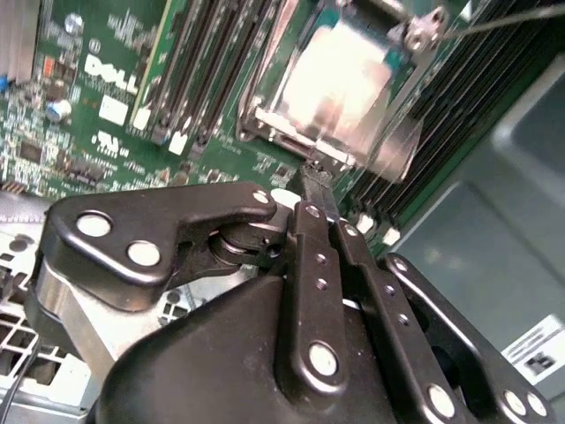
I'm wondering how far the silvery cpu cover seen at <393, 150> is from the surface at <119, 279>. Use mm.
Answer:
167 mm
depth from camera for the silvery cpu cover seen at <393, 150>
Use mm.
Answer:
196 mm
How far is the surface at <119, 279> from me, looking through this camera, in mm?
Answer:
64 mm
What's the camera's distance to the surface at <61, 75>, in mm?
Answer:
172 mm
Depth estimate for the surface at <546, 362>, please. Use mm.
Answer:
125 mm
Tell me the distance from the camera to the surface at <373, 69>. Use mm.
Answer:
166 mm
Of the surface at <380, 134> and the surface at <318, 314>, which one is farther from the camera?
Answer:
the surface at <380, 134>
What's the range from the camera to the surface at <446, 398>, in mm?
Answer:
67 mm
